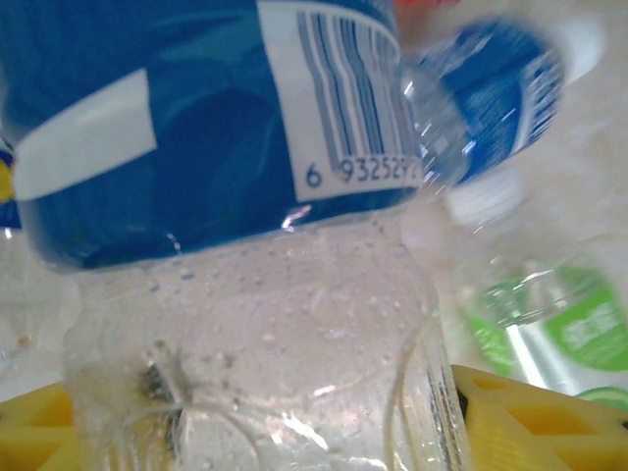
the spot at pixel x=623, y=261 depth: 9 in
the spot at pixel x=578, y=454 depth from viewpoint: 2 in
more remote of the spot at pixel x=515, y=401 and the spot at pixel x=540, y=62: the spot at pixel x=540, y=62
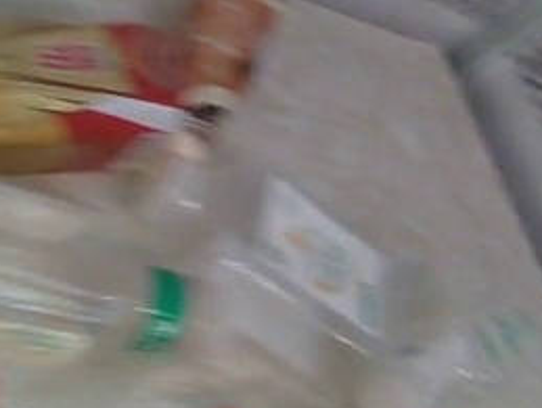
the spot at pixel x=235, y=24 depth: 20 in
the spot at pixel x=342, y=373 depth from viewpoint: 20 in
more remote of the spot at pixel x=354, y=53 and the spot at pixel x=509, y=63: the spot at pixel x=509, y=63
